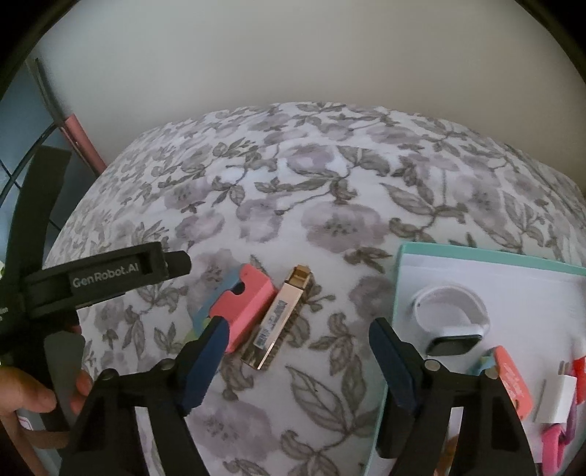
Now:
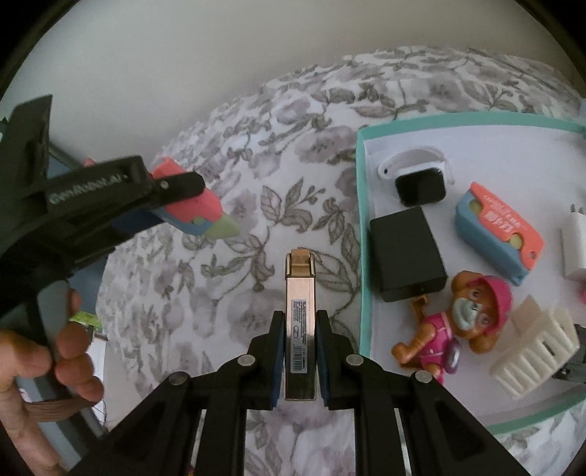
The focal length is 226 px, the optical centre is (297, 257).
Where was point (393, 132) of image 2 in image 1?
[436, 254]
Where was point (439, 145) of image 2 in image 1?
[473, 278]
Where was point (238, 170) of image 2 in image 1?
[222, 213]
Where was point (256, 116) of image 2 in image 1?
[259, 144]
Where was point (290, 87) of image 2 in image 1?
[309, 121]
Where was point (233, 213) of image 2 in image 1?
[205, 277]
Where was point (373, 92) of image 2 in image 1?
[412, 173]
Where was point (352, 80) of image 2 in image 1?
[385, 144]
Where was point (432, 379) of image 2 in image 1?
on the gripper
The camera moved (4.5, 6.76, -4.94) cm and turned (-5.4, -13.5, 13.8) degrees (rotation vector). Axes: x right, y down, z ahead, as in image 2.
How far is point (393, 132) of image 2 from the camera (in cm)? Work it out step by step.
In image 1: (436, 254)
Lens distortion: too large to triangulate
Estimated depth ~ 16.5 cm
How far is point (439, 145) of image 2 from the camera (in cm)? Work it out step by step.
In image 1: (473, 278)
Lens distortion: too large to triangulate
Estimated depth ~ 15.4 cm
